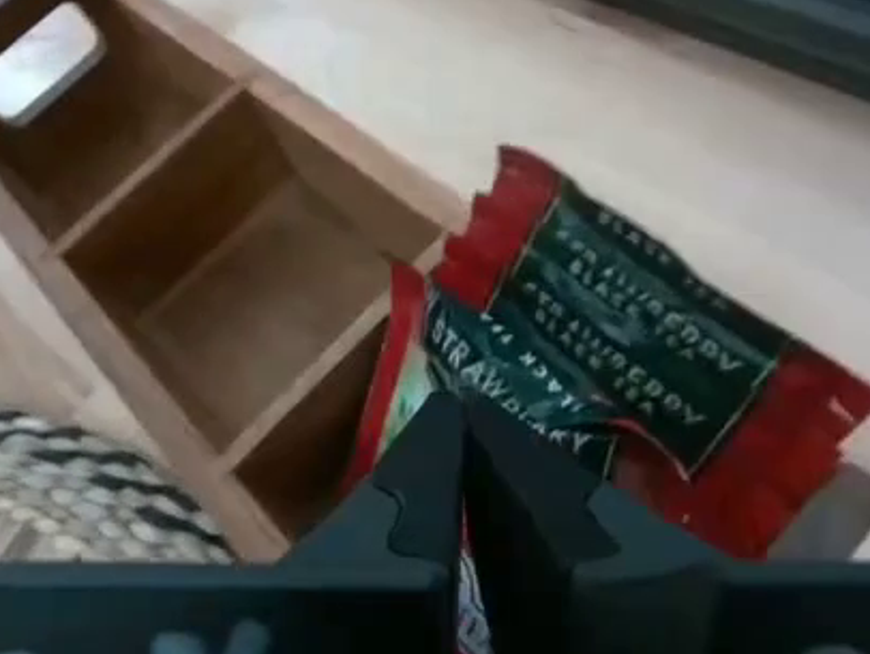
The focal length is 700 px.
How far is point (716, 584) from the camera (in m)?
0.036
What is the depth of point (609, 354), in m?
0.111
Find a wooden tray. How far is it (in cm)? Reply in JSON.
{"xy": [206, 215], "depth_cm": 19.0}
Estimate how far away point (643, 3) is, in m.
0.214
